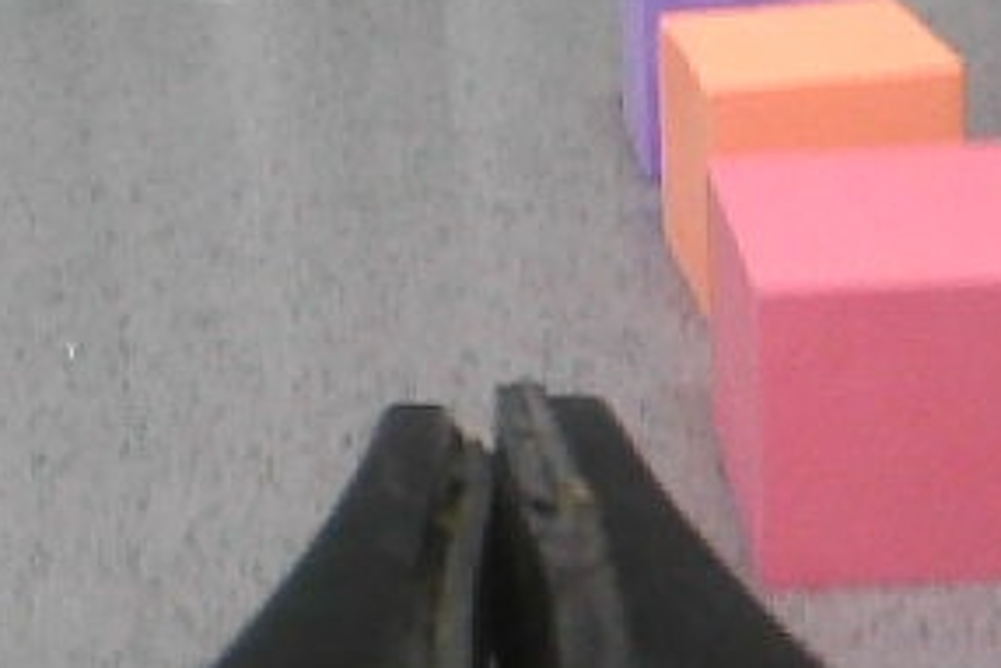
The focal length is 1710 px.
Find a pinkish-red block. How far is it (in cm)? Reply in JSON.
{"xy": [915, 299], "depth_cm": 28.5}
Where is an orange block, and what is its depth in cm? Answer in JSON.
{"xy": [820, 71], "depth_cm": 38.7}
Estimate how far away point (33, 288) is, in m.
0.45
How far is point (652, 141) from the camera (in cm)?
49.1
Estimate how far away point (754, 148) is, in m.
0.39
